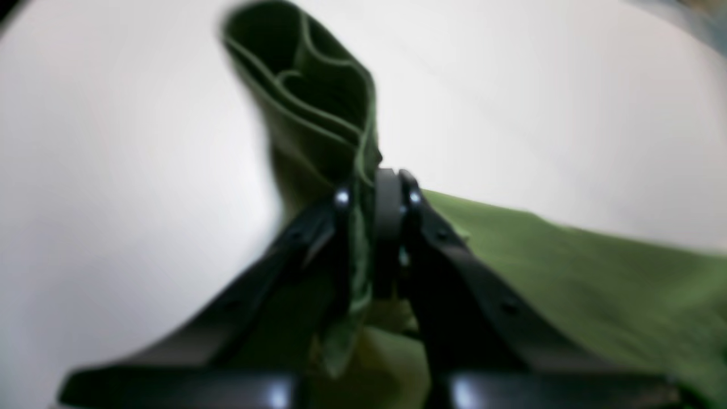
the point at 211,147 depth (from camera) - 24 centimetres
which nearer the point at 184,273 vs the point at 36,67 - the point at 184,273
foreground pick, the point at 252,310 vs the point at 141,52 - the point at 252,310
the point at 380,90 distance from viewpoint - 30 centimetres
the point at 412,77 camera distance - 31 centimetres
